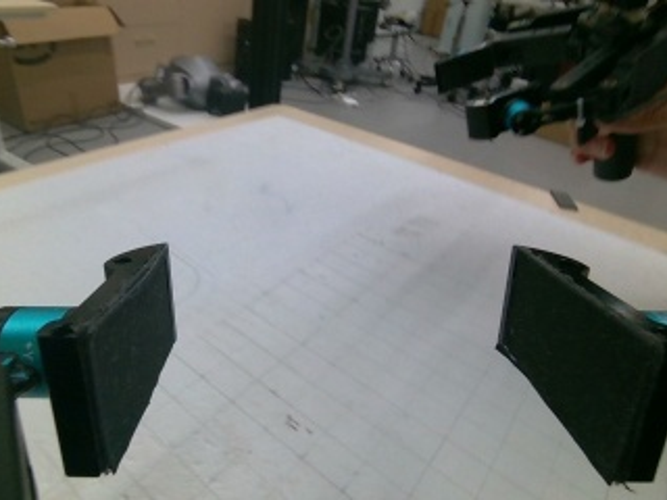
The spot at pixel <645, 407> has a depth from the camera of 68 millimeters.
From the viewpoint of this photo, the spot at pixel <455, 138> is 2862 millimeters away.
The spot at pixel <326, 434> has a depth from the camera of 230 millimeters.
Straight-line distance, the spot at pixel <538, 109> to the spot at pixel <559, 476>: 192 millimeters.
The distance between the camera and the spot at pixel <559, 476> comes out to 233 millimeters.
